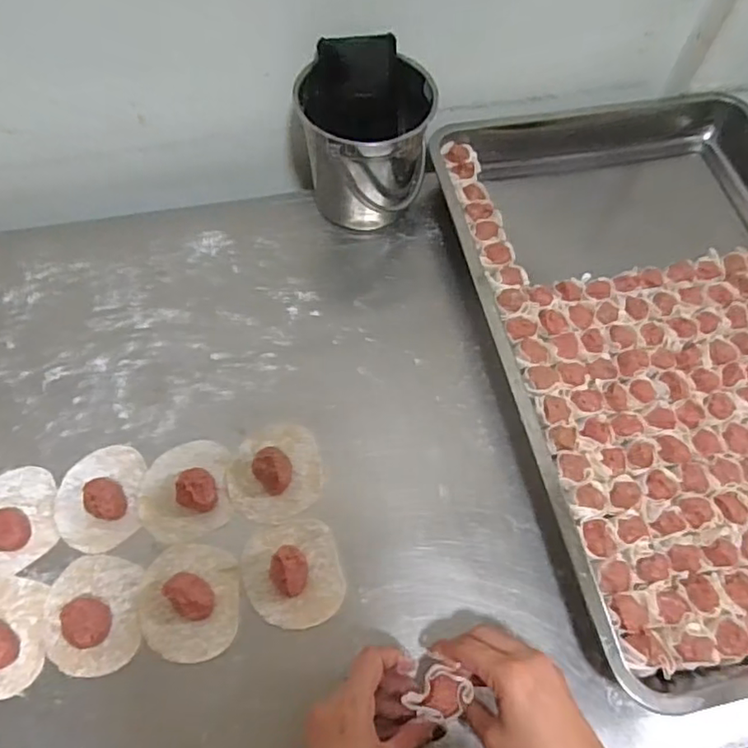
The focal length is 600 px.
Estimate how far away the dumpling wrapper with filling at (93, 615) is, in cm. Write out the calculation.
Opposite edges: (95, 554), (95, 677)
True size ≈ 9.4 cm
Apparent size = 677 − 554 = 123 px
Depth = focal length × true size ÷ apparent size = 600 × 9.4 ÷ 123 = 45.9 cm
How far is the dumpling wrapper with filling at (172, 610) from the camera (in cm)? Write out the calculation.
Opposite edges: (189, 544), (189, 664)
True size ≈ 9.3 cm
Apparent size = 664 − 544 = 120 px
Depth = focal length × true size ÷ apparent size = 600 × 9.3 ÷ 120 = 46.5 cm
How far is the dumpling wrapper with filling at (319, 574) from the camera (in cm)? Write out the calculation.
Opposite edges: (293, 520), (293, 630)
True size ≈ 8.7 cm
Apparent size = 630 − 520 = 110 px
Depth = focal length × true size ÷ apparent size = 600 × 8.7 ÷ 110 = 47.5 cm
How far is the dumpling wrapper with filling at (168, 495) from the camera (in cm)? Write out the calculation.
Opposite edges: (185, 443), (185, 542)
True size ≈ 8.4 cm
Apparent size = 542 − 443 = 99 px
Depth = focal length × true size ÷ apparent size = 600 × 8.4 ÷ 99 = 50.9 cm
